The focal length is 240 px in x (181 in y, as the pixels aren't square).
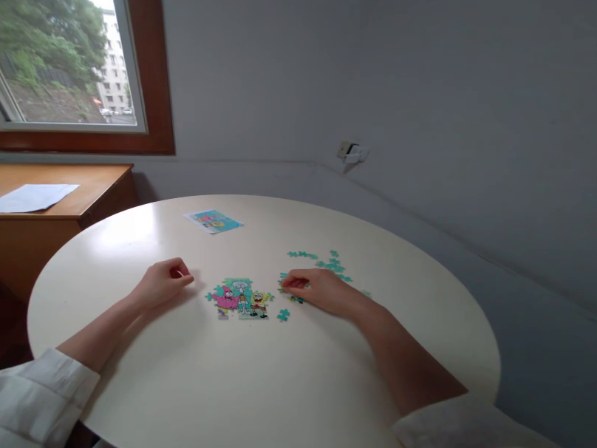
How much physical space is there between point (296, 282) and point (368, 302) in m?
0.105

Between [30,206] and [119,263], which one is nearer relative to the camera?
[119,263]

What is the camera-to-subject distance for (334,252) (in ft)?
1.868

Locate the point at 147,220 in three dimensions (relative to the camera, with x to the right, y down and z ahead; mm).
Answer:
(-375, -18, 525)

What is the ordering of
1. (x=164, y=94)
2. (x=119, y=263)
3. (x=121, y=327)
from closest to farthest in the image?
(x=121, y=327)
(x=119, y=263)
(x=164, y=94)

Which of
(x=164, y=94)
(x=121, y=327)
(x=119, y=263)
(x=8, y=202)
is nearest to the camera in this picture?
(x=121, y=327)

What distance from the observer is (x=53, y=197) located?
58.6 cm

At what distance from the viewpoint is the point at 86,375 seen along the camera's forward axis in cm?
16.8

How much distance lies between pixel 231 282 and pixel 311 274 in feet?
0.443

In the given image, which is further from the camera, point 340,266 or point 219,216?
point 219,216

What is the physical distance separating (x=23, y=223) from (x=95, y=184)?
352mm

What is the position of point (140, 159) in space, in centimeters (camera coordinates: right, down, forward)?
(-85.0, -48.9, 114.2)

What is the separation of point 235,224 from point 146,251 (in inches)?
9.50

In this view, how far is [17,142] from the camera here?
2.873 feet

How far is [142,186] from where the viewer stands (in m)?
1.154

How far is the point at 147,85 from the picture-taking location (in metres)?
0.975

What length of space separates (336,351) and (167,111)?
1.392 meters

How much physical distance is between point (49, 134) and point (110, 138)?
319 millimetres

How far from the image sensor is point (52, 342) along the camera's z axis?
207 millimetres

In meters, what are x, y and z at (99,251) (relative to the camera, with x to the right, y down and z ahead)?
(-0.392, 0.071, 0.376)

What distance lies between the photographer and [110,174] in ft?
2.901

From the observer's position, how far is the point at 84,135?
38.61 inches

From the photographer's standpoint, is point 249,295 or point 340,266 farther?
point 340,266
